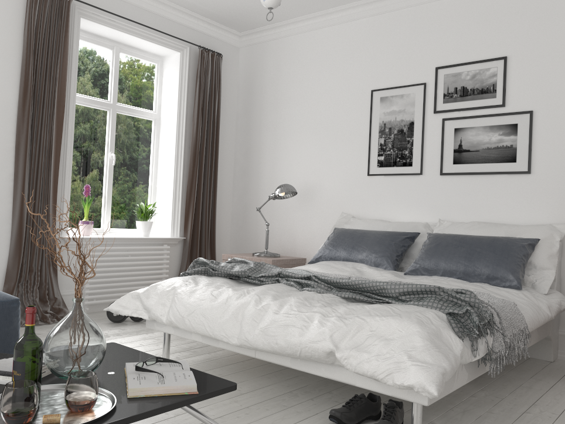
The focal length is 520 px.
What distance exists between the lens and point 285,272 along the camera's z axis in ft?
10.2

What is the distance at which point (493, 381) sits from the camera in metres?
3.16

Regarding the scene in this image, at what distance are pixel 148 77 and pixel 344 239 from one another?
2827mm

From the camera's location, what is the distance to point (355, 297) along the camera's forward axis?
8.88ft

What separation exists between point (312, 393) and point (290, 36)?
4.00m

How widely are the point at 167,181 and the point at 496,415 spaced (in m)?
3.91

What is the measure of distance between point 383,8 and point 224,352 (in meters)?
3.41

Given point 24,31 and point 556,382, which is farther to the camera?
point 24,31

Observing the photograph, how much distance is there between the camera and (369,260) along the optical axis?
4055mm

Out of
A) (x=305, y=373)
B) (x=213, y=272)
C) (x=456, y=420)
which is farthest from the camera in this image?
(x=213, y=272)

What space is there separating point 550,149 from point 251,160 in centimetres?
309

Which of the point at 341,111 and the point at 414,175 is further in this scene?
the point at 341,111

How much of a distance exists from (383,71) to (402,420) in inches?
133

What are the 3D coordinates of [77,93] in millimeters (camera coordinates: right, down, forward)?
(-1937, -1117, 4906)

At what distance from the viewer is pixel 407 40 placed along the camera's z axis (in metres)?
4.68

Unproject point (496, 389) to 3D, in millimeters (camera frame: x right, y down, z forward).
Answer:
(1233, 1021, 3000)

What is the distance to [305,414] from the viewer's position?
8.12 feet

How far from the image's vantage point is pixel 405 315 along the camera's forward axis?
2273 mm

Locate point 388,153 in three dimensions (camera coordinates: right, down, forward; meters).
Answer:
(0.97, -0.53, 4.75)

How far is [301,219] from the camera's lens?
537cm

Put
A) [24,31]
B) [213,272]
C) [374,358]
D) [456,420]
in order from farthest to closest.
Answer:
[24,31] > [213,272] > [456,420] > [374,358]

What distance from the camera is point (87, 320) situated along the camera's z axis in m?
1.87

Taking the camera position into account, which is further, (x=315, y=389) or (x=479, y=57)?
(x=479, y=57)
